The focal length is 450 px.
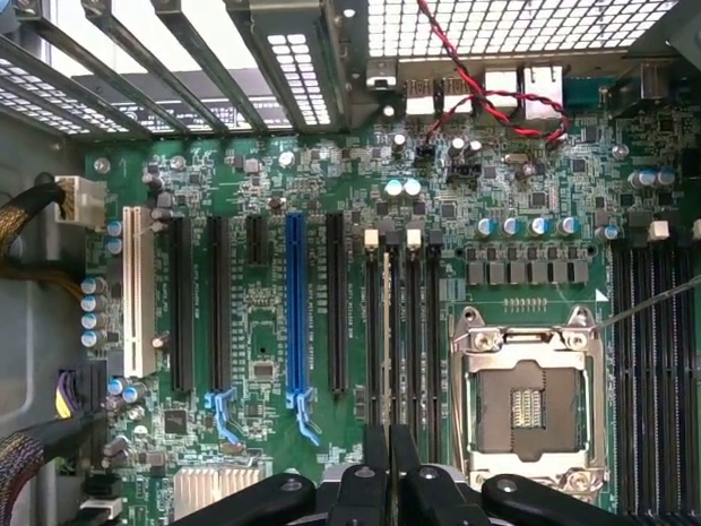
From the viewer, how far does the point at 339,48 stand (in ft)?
0.579

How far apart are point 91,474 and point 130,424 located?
0.108 feet

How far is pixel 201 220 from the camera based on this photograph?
23.9 cm

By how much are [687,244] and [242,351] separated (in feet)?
0.738

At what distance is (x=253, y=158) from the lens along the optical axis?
0.779 feet

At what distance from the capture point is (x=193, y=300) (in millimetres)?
237

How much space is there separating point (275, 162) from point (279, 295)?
7.1cm

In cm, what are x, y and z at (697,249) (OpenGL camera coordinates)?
(17.5, 0.7, -22.1)

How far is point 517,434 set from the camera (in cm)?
22.4

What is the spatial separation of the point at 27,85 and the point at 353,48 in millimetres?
130

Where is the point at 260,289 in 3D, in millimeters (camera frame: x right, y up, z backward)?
(-48, -14, -236)

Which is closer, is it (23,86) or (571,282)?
(23,86)

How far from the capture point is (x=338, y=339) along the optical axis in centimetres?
22.6

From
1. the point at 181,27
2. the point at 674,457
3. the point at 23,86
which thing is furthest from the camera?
the point at 674,457

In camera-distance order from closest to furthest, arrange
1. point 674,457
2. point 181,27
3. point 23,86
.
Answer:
point 181,27 < point 23,86 < point 674,457

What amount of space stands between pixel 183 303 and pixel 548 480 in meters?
0.209

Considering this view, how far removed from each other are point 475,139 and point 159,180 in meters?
0.168

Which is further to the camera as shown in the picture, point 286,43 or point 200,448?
point 200,448

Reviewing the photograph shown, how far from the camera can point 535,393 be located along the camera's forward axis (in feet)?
0.738

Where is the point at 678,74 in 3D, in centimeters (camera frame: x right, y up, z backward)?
(16.1, 9.2, -21.5)

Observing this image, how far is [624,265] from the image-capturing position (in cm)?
22.2

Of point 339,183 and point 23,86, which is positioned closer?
point 23,86

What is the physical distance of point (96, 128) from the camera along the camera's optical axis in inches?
8.79
